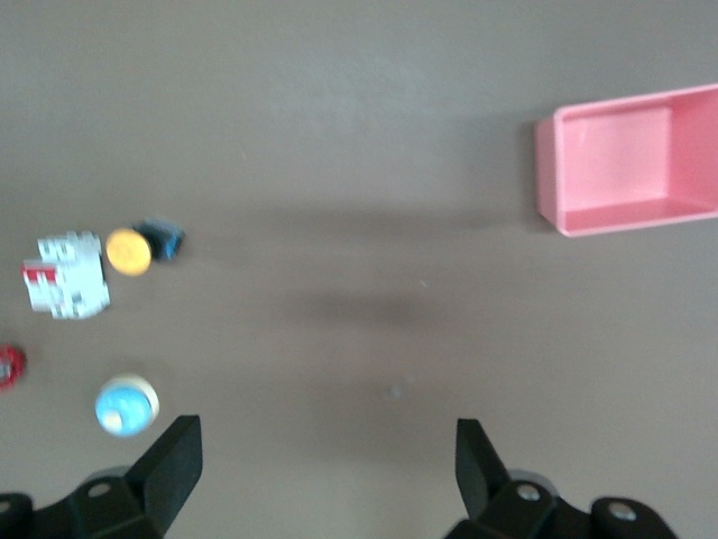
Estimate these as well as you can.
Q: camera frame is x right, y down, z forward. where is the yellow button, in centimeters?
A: -20.8, -1.9, 38.5
